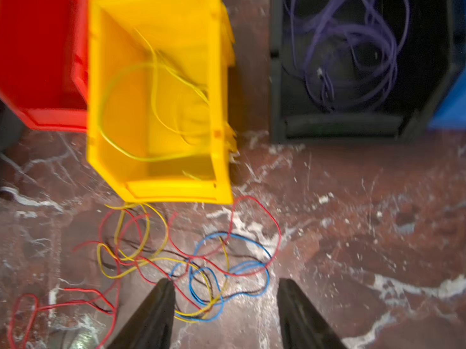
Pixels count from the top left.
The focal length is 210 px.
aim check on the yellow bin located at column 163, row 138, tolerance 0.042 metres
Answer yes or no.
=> no
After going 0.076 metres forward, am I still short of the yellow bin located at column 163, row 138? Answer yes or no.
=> yes
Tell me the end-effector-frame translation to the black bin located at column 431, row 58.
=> right: 0.144 metres, up: 0.083 metres, forward: 0.104 metres
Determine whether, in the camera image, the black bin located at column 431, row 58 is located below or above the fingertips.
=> above
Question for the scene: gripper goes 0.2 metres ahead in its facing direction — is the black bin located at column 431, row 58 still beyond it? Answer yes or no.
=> no
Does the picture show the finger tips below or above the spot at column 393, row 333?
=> above
